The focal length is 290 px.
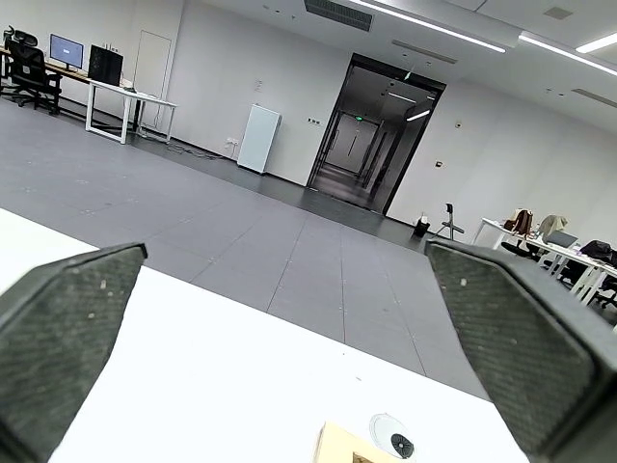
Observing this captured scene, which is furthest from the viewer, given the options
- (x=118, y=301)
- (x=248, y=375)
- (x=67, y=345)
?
(x=248, y=375)

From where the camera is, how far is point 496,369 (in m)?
0.080

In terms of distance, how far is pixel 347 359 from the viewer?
0.453 metres

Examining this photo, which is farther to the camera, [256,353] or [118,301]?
[256,353]

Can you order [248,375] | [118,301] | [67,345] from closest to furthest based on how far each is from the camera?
1. [67,345]
2. [118,301]
3. [248,375]

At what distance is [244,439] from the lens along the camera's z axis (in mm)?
294

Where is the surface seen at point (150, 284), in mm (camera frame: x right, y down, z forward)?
(-239, 65, 459)

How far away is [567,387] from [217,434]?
12.21 inches

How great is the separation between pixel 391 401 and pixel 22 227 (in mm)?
642

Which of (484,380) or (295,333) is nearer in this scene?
(484,380)

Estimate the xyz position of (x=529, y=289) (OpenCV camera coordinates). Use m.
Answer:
(0.054, 0.011, 0.070)

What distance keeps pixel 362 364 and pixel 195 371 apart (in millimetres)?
249

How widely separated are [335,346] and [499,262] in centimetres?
42.9

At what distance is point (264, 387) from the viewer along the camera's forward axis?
14.17 inches

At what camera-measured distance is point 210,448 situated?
0.909 feet

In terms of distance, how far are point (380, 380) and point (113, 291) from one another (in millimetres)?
439

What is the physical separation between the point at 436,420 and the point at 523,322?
1.390 feet

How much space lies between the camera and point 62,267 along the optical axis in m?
0.064

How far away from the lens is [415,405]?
41.8 cm

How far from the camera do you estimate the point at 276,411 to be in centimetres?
33.6

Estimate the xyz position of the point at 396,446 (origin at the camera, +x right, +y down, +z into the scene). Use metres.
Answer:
(0.110, 0.242, 0.348)

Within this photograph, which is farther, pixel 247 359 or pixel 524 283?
pixel 247 359

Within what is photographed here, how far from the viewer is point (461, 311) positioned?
85mm
